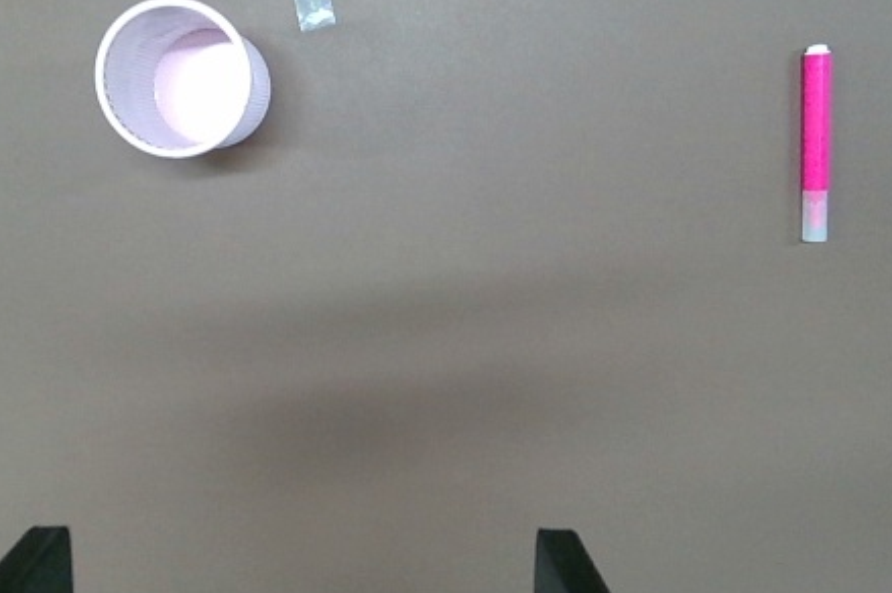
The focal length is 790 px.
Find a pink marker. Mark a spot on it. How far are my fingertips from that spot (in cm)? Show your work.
Where the fingertips would meet: at (306, 548), depth ≈ 16.4 cm
Pink marker: at (817, 63), depth ≈ 50.8 cm
Forward = object depth − fingertip depth = 50.8 − 16.4 = 34.4 cm
Right of the fingertips ≈ 31.1 cm
Down from the fingertips ≈ -18.4 cm
Distance = √(forward² + right² + down²) = √(34.4² + 31.1² + (-18.4)²) = 49.9 cm
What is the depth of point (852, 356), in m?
0.55
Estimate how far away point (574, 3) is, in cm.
51.3
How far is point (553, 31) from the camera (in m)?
0.52
